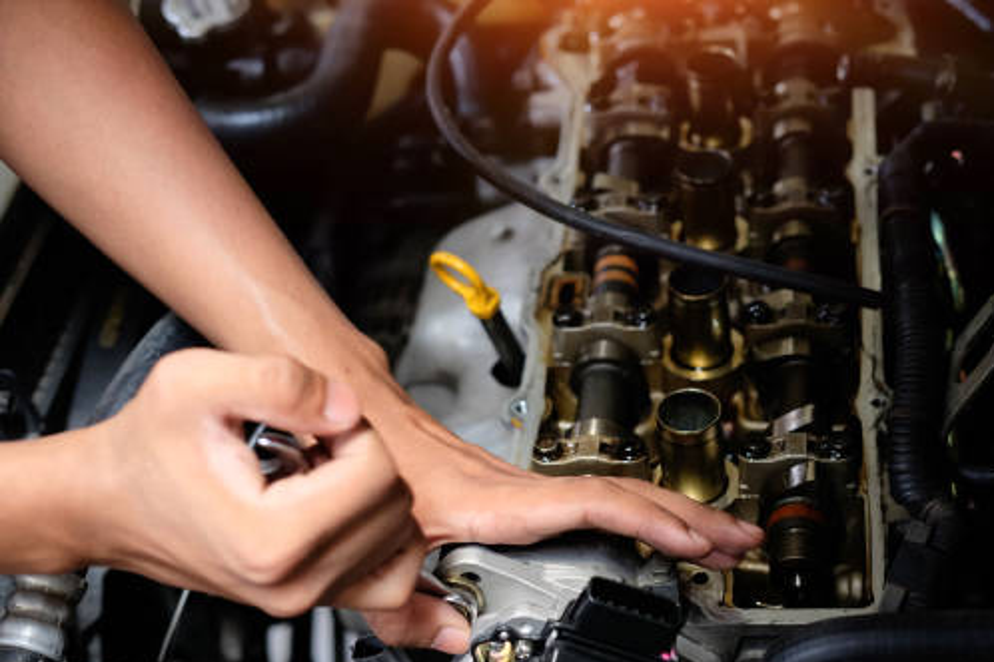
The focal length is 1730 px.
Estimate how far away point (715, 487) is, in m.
1.142
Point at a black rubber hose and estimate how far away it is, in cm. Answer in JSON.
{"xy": [923, 302], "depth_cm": 110.7}
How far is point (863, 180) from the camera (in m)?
1.288
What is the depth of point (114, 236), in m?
1.015
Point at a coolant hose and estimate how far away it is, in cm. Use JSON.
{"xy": [907, 657], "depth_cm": 85.7}
